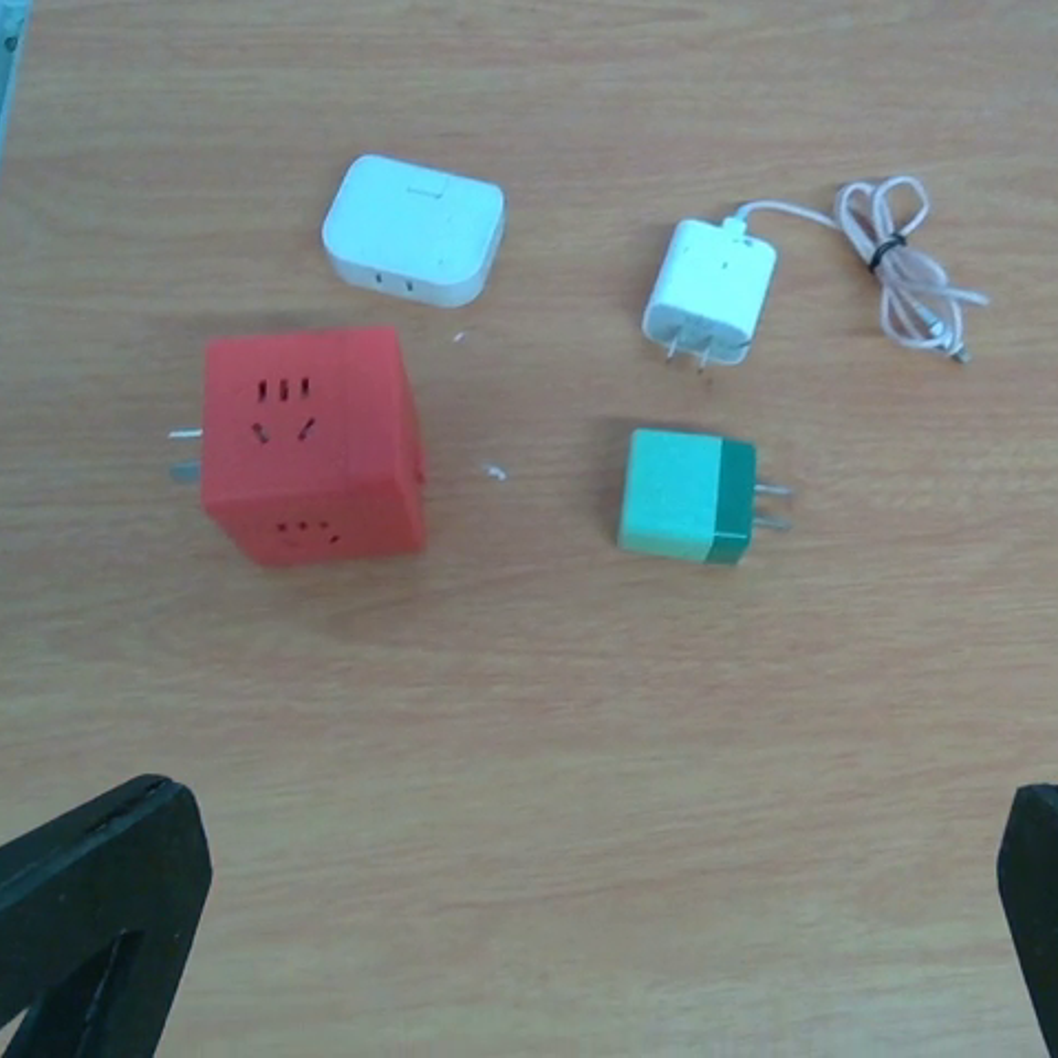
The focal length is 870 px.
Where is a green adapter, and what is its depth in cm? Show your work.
Position in the image: (691, 483)
Edges: (699, 560), (715, 437)
Span in the image = sqrt((715 - 699)^2 + (560 - 437)^2) = 124 px
Actual span: about 4.3 cm
Distance = focal length * actual span / span in the image = 870 * 4.3 / 124 = 30.2 cm
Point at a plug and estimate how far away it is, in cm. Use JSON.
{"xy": [314, 463], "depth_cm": 25.4}
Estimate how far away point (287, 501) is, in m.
0.254
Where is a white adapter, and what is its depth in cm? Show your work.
Position in the image: (413, 232)
Edges: (328, 211), (495, 252)
Span in the image = sqrt((495 - 328)^2 + (252 - 211)^2) = 172 px
Actual span: about 6.8 cm
Distance = focal length * actual span / span in the image = 870 * 6.8 / 172 = 34.4 cm
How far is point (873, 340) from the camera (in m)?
0.356
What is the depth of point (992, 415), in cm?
34.7
